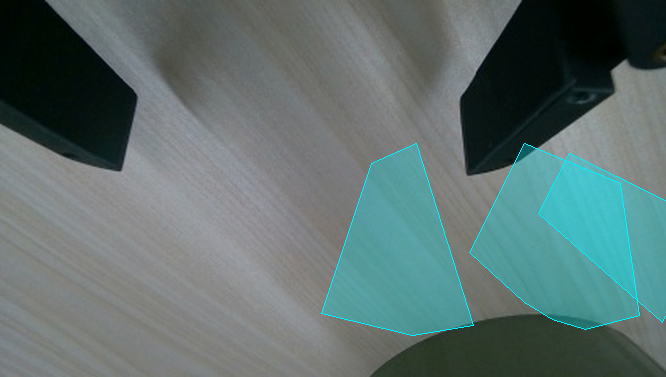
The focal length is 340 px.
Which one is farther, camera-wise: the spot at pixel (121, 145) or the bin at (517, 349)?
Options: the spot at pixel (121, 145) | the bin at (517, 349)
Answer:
the bin at (517, 349)
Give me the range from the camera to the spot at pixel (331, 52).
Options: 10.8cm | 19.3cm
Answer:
10.8cm
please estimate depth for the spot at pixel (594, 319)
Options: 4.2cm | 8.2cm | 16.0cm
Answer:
16.0cm
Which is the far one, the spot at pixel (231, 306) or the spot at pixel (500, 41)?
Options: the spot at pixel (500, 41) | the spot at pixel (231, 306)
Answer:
the spot at pixel (231, 306)
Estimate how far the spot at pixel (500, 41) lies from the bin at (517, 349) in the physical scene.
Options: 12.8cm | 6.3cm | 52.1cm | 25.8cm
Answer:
12.8cm
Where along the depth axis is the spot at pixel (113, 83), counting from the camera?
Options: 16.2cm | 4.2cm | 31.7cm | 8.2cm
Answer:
8.2cm
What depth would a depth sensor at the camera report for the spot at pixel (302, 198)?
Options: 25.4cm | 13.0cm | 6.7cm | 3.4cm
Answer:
13.0cm
